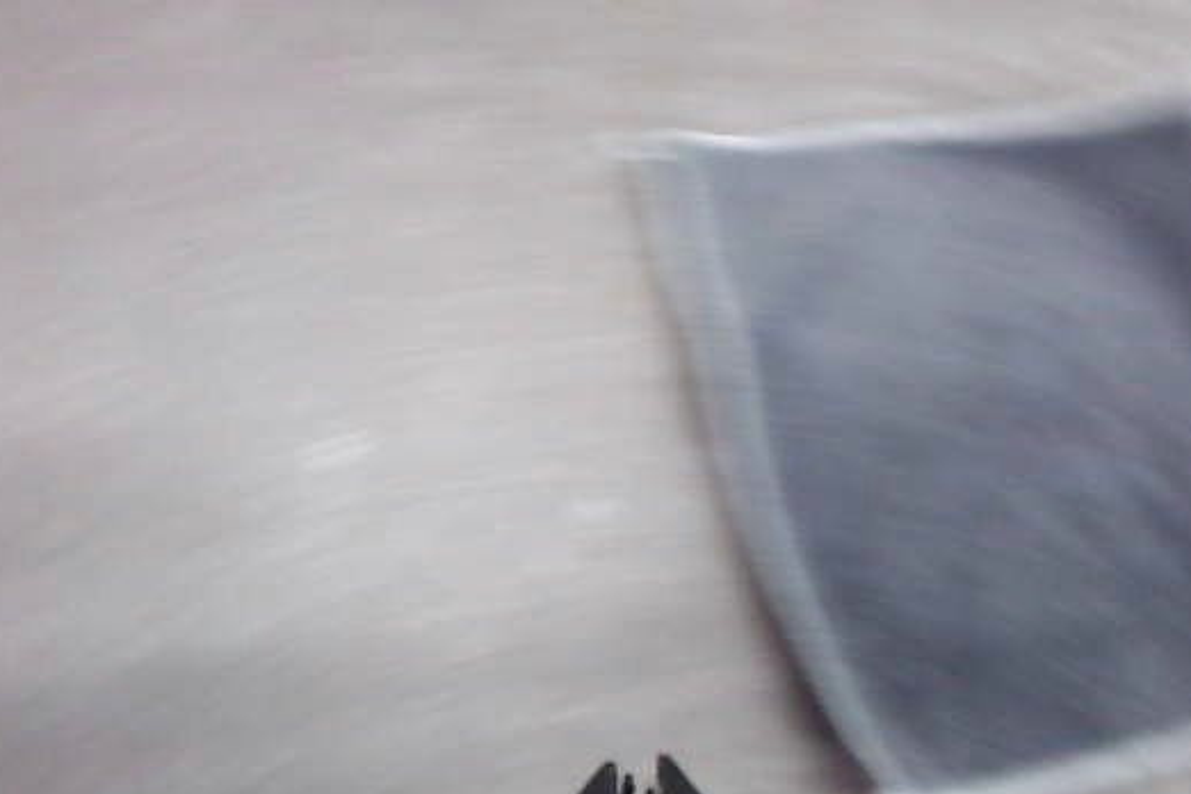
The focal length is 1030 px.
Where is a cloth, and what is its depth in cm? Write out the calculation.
Position in the image: (1014, 434)
Edges: (912, 125), (1106, 783)
Span in pixels = √((1106 - 912)² + (783 - 125)²) = 686 px
Real span ≈ 25.7 cm
Distance from the camera = focal length × real span / span in pixels = 1030 × 25.7 / 686 = 38.6 cm
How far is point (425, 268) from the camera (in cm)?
32.9
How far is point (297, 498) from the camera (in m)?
0.290
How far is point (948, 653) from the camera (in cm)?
32.4
